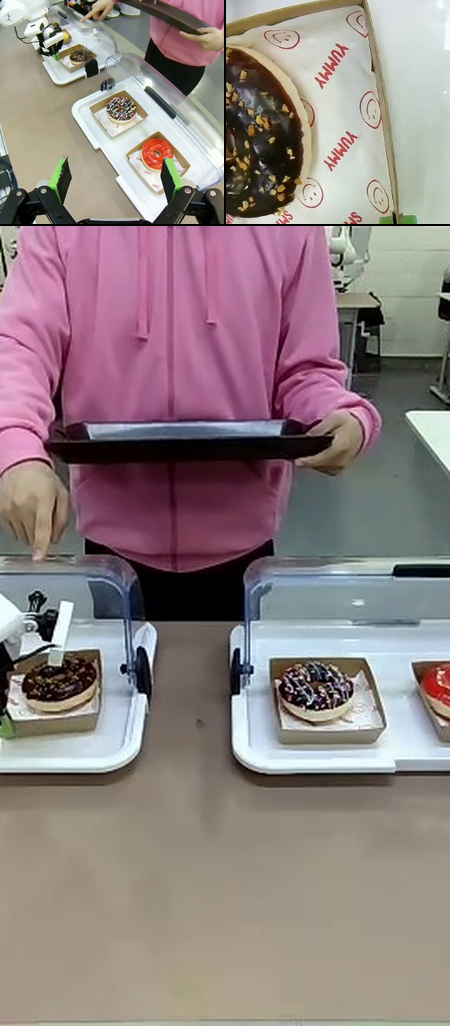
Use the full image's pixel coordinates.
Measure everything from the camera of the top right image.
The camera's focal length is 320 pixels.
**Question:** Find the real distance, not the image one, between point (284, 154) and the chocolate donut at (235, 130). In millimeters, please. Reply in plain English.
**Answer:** The direct distance between point (284, 154) and the chocolate donut at (235, 130) works out to 26 millimeters.

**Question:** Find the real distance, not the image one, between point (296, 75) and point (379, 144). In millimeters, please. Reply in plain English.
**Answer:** The direct distance between point (296, 75) and point (379, 144) works out to 54 millimeters.

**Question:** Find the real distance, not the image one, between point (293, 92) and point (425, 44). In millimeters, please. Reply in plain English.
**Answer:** The direct distance between point (293, 92) and point (425, 44) works out to 67 millimeters.

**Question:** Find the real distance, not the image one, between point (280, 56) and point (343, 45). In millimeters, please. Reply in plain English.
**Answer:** The direct distance between point (280, 56) and point (343, 45) works out to 33 millimeters.

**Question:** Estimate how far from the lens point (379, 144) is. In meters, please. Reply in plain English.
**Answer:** From where the picture was taken, point (379, 144) is about 0.161 meters away.

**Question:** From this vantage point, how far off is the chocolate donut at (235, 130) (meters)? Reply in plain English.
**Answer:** The depth of the chocolate donut at (235, 130) is 0.146 meters.

